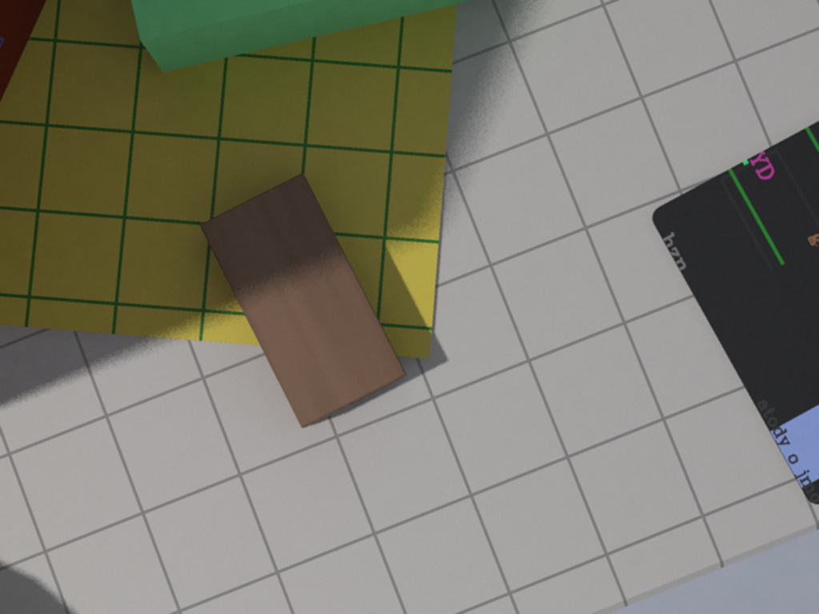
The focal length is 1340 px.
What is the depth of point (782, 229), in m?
0.343
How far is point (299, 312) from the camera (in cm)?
32.7
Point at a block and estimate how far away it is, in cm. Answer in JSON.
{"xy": [303, 301], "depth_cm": 32.7}
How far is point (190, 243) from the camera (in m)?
0.342
